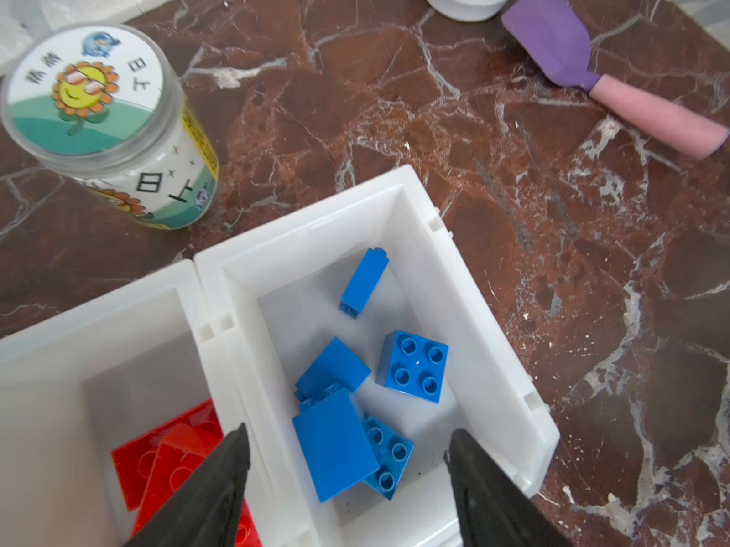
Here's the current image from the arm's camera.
Operator: Please identify which of the point at column 377, row 368 and the point at column 342, row 98 is nearest the camera.
Robot: point at column 377, row 368
Operator: What distance is the point at column 12, row 434 from the camera at? Answer in millimeters. Leave out the unit.
Robot: 137
Operator: Determine whether the point at column 664, row 530 is positioned at a distance of less than 100 millimetres from the camera. Write 1 for yes and 0 for no.
Robot: 0
Operator: Please determine how far apart the point at column 85, row 119 and the point at column 377, row 368 are. Answer in millimeters. Leave out the unit.
Robot: 212
Operator: how far away is the point at column 44, row 99 from the point at column 211, row 373
Answer in millimeters. Leave out the unit.
Robot: 157
Operator: At what distance from the camera does the point at column 211, row 373 appear? Answer in millimeters. Leave out the unit.
Robot: 131
Operator: What is the distance between the point at column 342, row 98 and the point at column 664, row 530, measured point to point? Answer in millimeters. Leave out the unit.
Robot: 374
Operator: Depth reading at the point at column 44, row 99? Answer in millimeters. Leave out the unit.
Robot: 146
